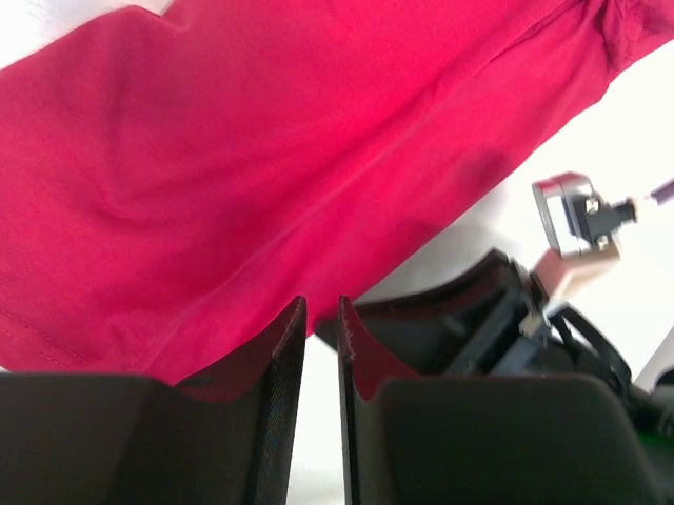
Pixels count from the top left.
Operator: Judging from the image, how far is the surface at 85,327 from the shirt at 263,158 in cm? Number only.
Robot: 12
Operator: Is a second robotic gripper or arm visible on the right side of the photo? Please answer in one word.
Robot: Yes
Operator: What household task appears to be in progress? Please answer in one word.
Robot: Folding
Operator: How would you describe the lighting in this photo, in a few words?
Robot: Bright, with soft shadows
